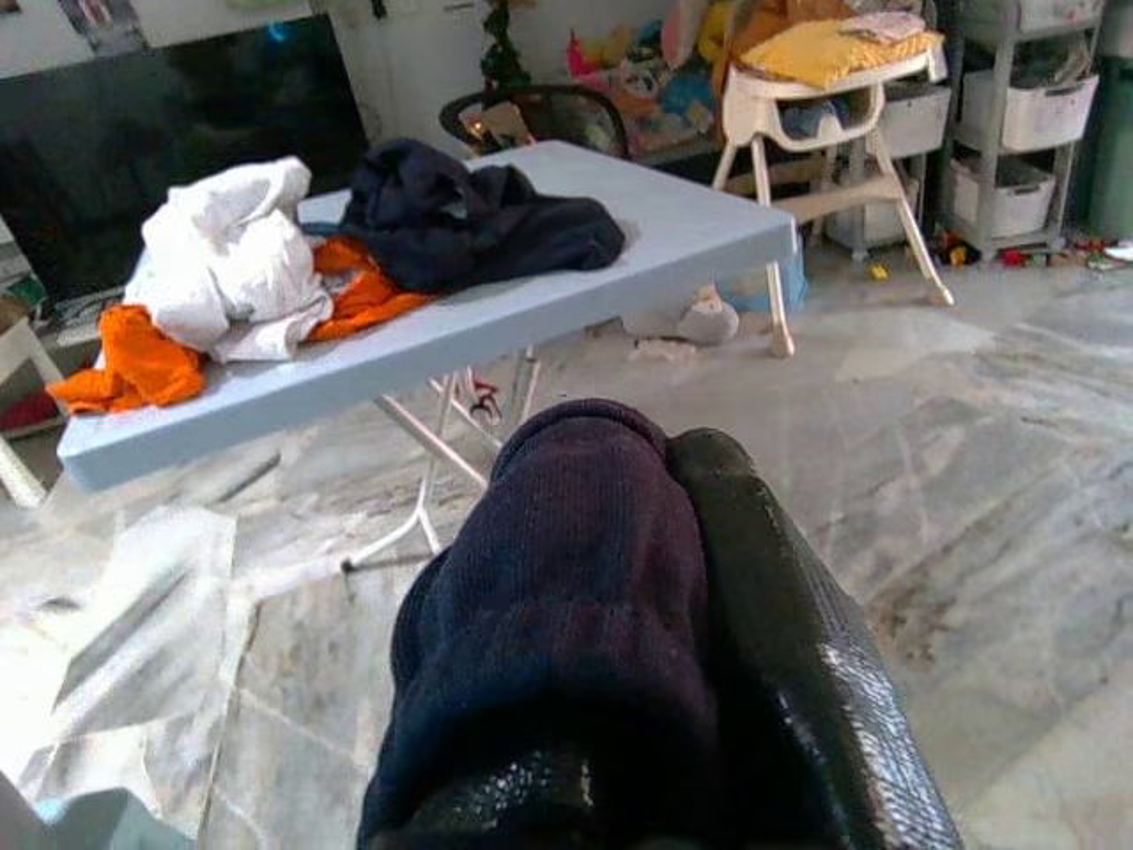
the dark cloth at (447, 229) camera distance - 0.753 m
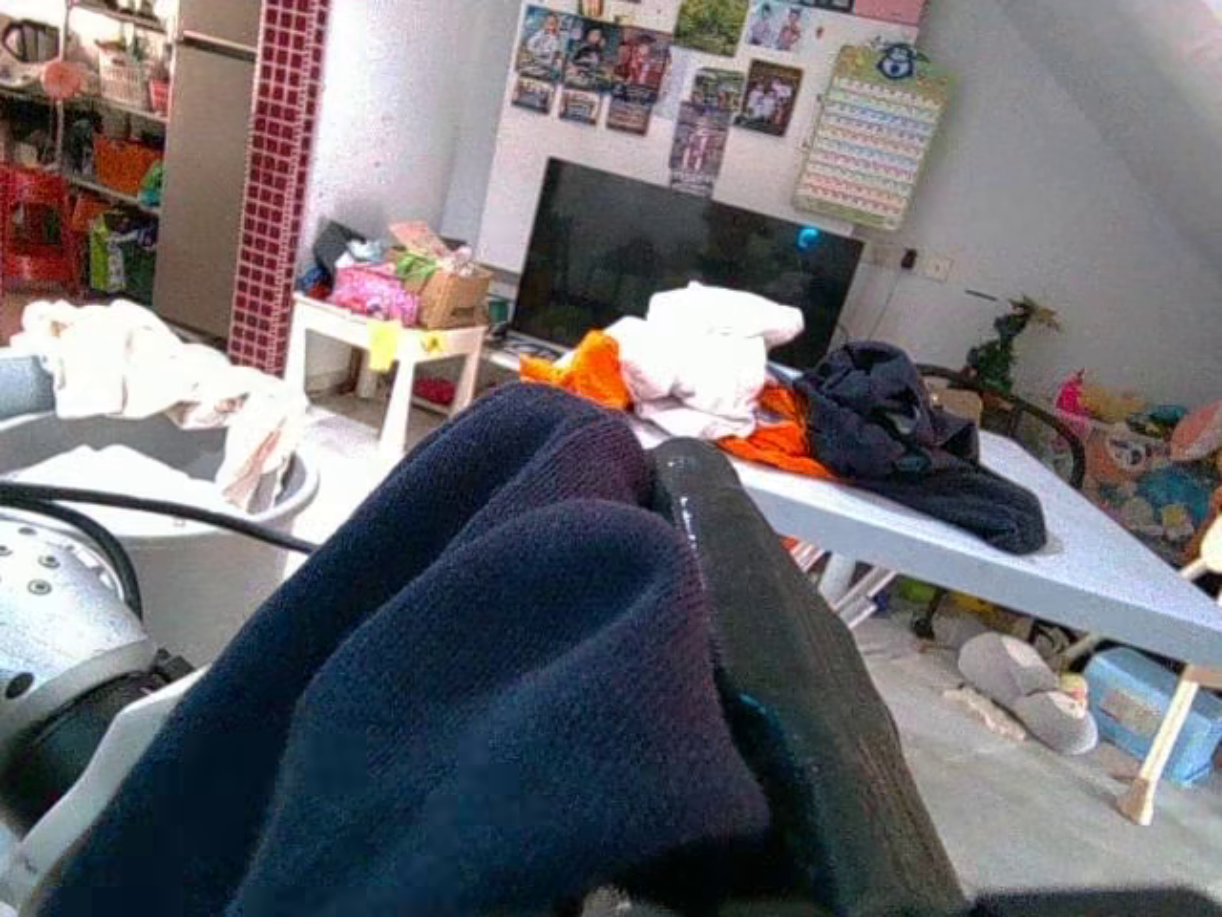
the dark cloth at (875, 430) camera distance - 0.847 m
